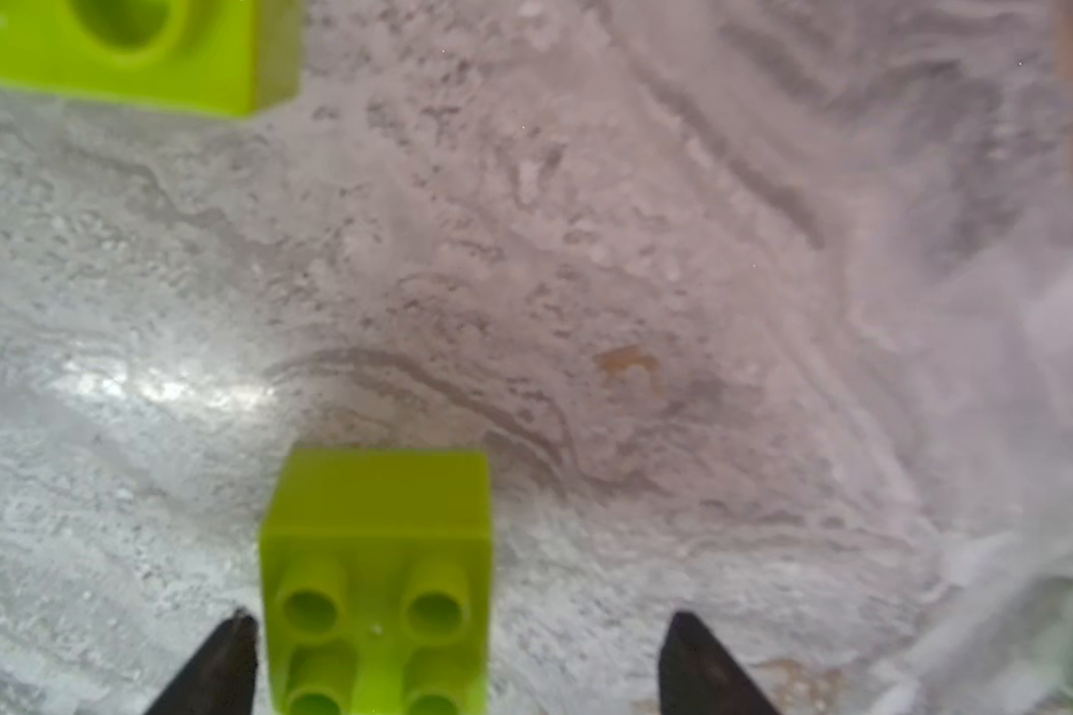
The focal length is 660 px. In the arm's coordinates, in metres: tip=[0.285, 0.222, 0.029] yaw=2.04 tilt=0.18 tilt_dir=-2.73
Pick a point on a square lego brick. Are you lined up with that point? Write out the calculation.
Square lego brick: pixel (379, 522)
Going straight down, the gripper lands at: (453, 655)
Offset right in the picture ≈ -0.010 m
Offset up in the picture ≈ 0.021 m
Picture right, in the arm's axes = (cos(yaw), sin(yaw)) = (cos(2.04), sin(2.04)) = (-0.452, 0.892)
Picture up, in the arm's axes = (-sin(yaw), cos(yaw)) = (-0.892, -0.452)
Move = offset right × picture right + offset up × picture up = -0.010 × (-0.452, 0.892) + 0.021 × (-0.892, -0.452) = (-0.014, -0.018) m
Goal = tip + move = (0.285, 0.222) + (-0.014, -0.018) = (0.271, 0.204) m
Length of the move = √((-0.014)² + (-0.018)²) = 0.023 m
Lined up (within 0.02 m)? 0.023 ≥ 0.02, so no
